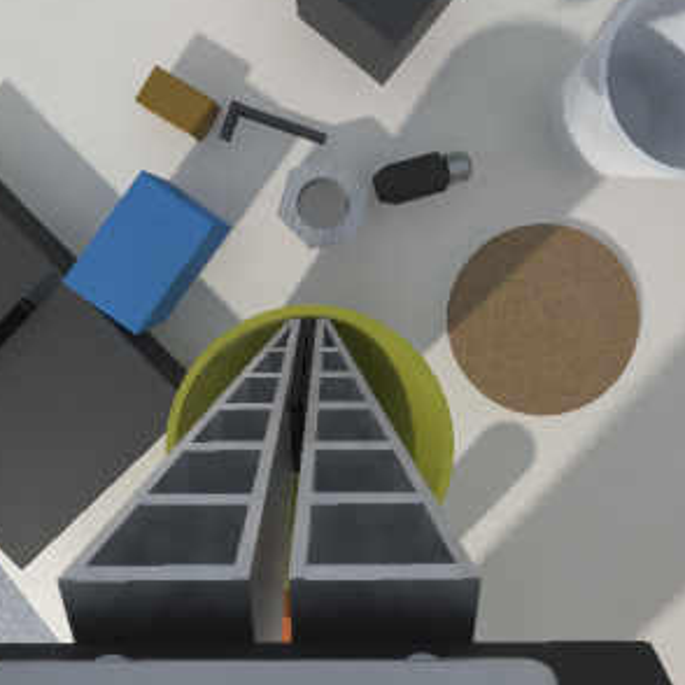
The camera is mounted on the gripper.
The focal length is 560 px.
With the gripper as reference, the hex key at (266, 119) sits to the left.
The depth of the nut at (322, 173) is 26 centimetres.
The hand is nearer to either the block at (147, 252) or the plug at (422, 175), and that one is the block.
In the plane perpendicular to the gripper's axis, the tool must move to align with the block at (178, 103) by 7 centimetres to the left and 5 centimetres up.
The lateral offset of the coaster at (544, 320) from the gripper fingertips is 11 centimetres to the right.
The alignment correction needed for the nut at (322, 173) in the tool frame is 0 centimetres to the right and 2 centimetres up.
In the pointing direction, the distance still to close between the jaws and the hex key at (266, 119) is 15 centimetres.
